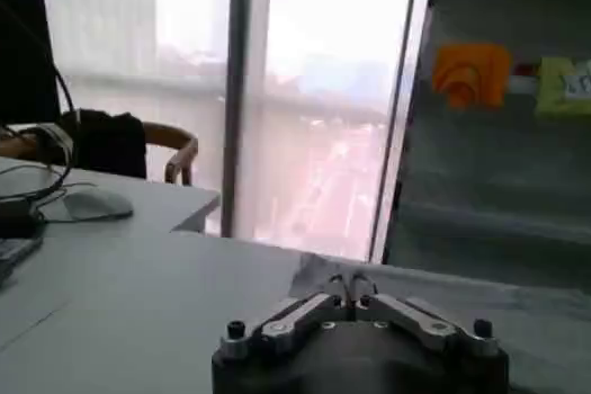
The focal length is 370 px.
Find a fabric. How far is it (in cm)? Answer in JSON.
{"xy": [580, 84], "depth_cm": 89.4}
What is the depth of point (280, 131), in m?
1.635
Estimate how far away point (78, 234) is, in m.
0.495
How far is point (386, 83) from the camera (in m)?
1.493
